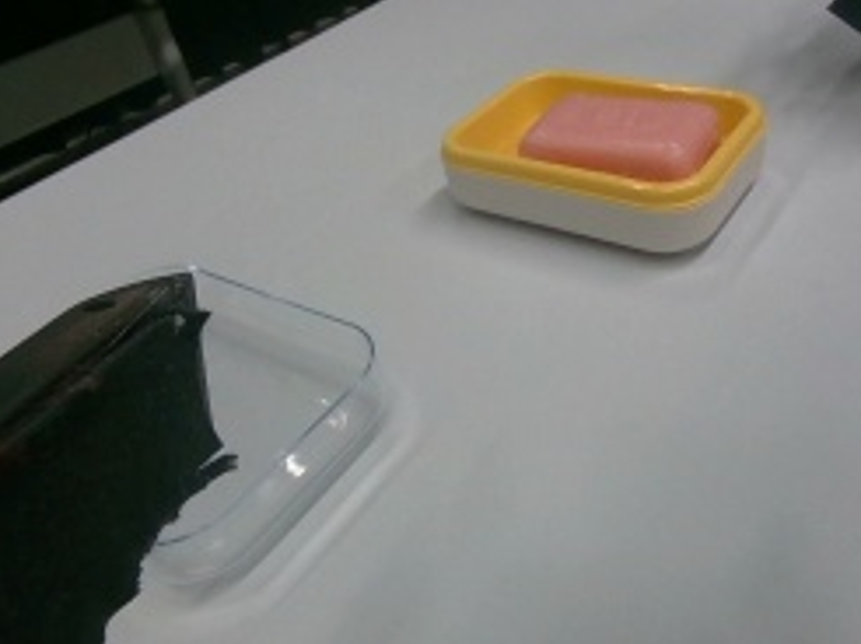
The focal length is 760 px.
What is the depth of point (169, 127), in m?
0.508
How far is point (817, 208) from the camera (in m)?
0.327
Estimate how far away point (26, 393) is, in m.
0.064
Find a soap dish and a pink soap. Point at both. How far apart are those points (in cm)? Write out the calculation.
Soap dish: pixel (659, 218), depth ≈ 29.5 cm
Pink soap: pixel (645, 138), depth ≈ 31.1 cm
Difference in the image plane ≈ 3.4 cm
Depth difference = 31.1 − 29.5 = 1.6 cm
Distance = √(difference in the image plane² + depth difference²) = √(3.4² + 1.6²) = 3.8 cm
